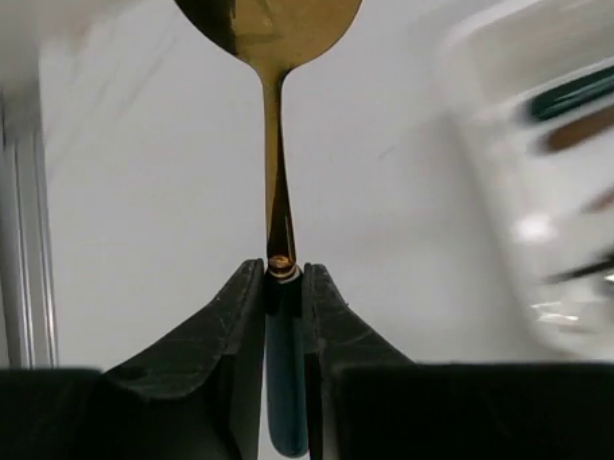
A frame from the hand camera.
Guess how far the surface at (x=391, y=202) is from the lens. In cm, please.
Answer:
Around 32.7 cm.
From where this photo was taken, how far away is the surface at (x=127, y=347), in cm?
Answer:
Around 41.6 cm.
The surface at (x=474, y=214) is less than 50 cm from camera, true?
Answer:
Yes.
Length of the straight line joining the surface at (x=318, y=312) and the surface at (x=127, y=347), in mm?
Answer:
Around 353 mm.
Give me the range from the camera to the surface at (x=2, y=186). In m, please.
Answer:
Around 0.542 m.
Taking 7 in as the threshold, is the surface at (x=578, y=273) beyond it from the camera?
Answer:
Yes.
